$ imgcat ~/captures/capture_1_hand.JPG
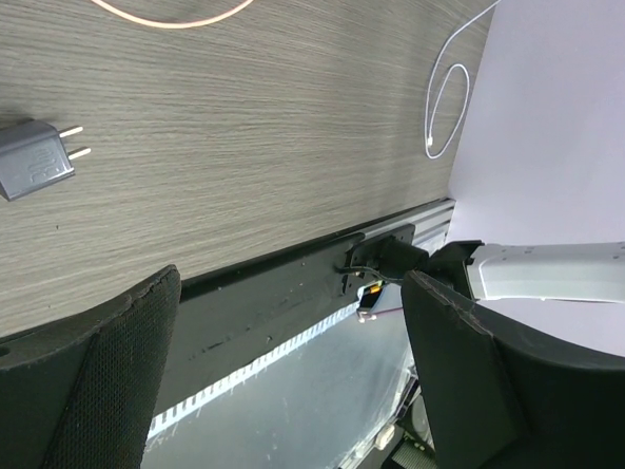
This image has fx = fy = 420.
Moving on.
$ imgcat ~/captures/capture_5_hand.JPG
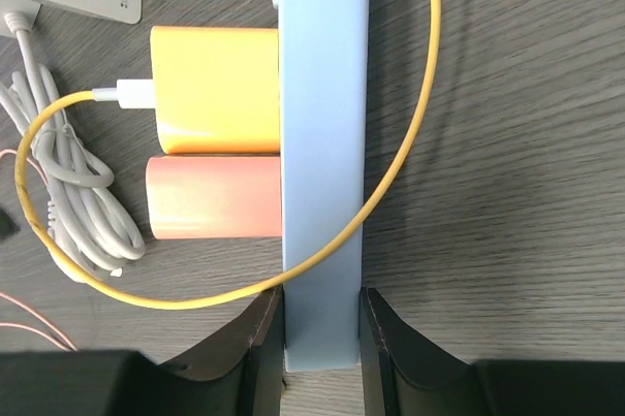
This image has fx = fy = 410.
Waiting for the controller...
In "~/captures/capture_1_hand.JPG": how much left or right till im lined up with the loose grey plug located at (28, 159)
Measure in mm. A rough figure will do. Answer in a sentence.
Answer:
Laterally, the loose grey plug located at (28, 159) lies away from the gripper tips by 129 millimetres to the left.
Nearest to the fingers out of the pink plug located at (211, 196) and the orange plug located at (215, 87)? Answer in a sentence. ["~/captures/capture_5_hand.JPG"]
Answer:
Among the pink plug located at (211, 196) and the orange plug located at (215, 87), the end effector's fingertips are closer to the pink plug.
